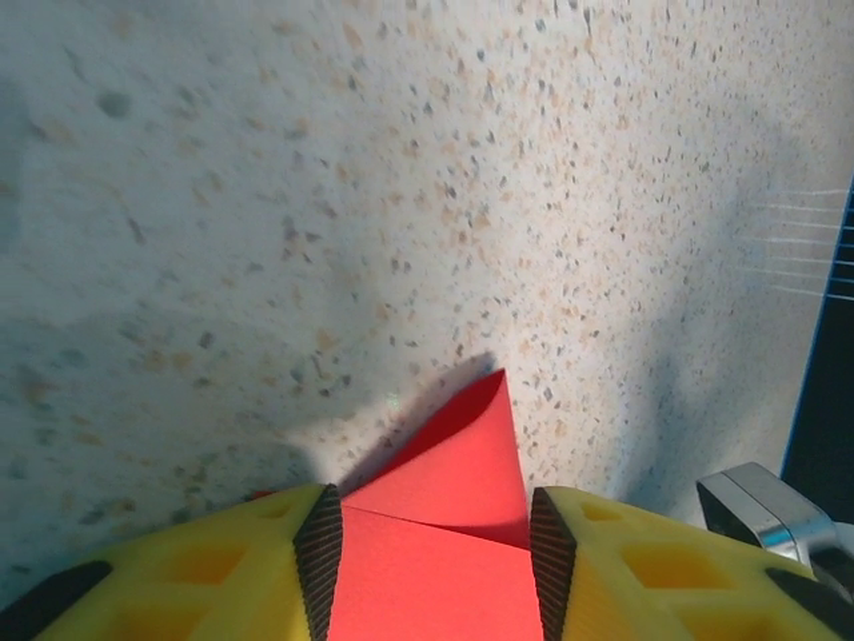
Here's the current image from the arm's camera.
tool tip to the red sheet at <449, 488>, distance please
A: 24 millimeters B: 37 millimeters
A

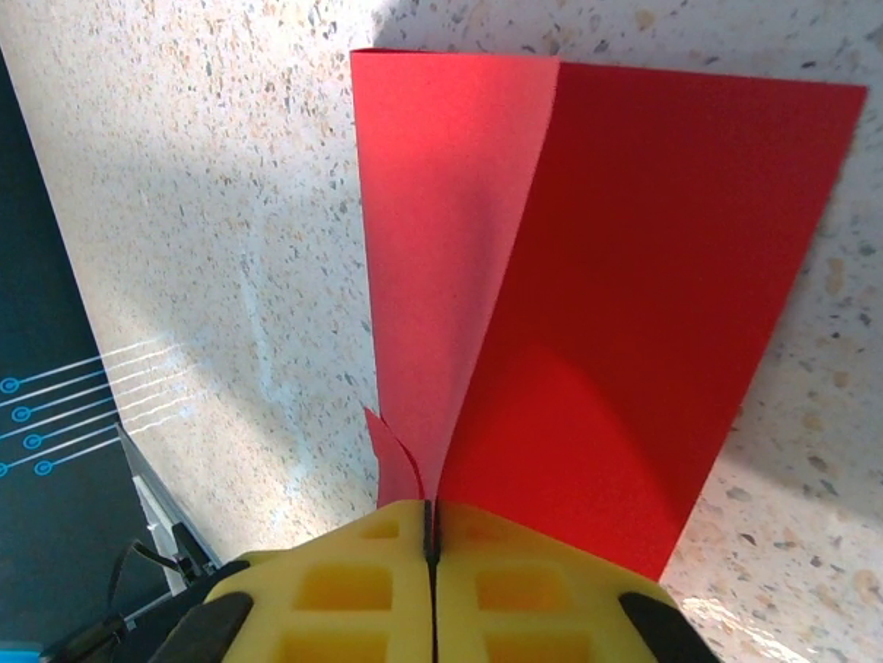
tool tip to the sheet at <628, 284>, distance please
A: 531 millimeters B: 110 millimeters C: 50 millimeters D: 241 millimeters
C

